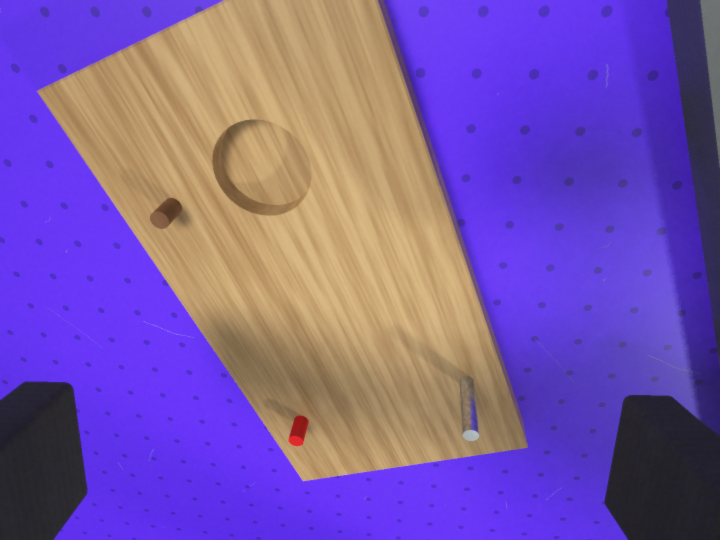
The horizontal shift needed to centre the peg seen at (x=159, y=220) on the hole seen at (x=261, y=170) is 1.0 inches.
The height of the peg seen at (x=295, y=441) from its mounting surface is 0.3 inches.
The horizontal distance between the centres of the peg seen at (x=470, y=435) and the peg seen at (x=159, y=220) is 3.7 inches.
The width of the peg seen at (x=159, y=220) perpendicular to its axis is 0.2 inches.
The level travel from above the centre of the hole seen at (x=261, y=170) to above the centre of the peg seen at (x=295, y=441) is 3.4 inches.
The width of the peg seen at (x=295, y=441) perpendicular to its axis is 0.2 inches.
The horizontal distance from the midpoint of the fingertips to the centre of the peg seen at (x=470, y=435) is 1.5 inches.
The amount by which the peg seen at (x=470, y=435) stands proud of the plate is 0.8 inches.
